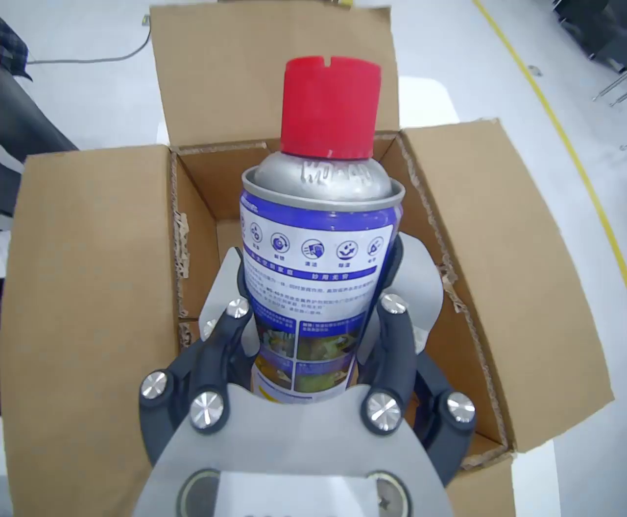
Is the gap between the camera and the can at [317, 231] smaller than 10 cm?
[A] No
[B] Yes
B

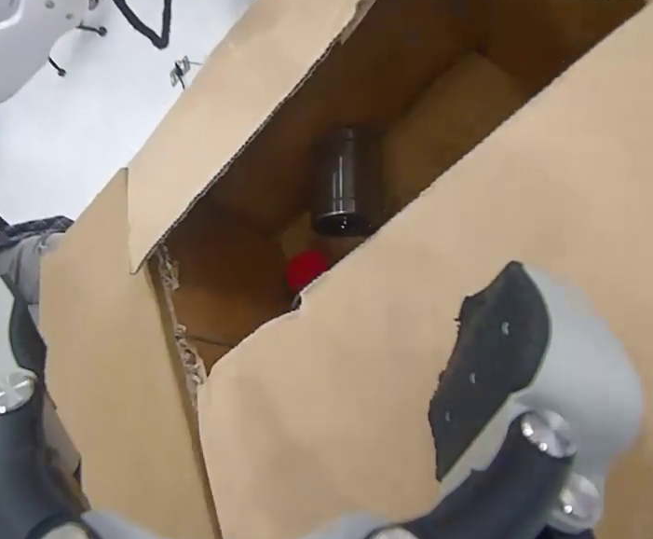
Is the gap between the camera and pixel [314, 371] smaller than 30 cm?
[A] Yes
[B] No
A

